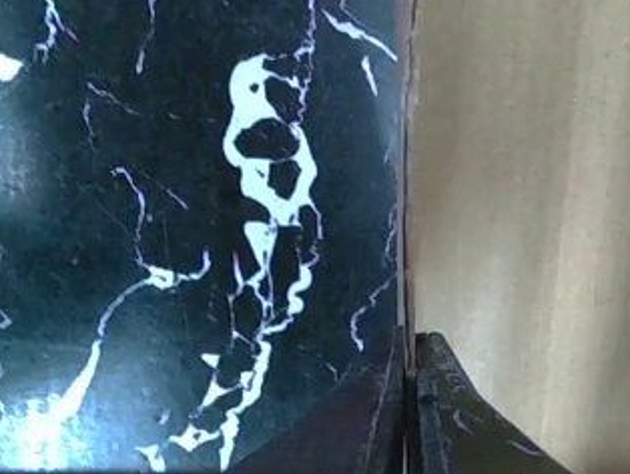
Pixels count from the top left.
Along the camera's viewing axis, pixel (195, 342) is 0.202 meters out.
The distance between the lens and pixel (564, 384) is 0.187 meters.
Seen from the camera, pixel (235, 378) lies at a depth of 0.208 meters.
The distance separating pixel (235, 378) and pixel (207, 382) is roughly 0.008 meters.
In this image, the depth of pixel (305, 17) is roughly 0.204 meters.
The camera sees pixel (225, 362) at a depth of 0.206 meters.
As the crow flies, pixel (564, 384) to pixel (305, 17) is 0.114 meters.
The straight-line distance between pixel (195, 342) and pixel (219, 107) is 0.059 meters.
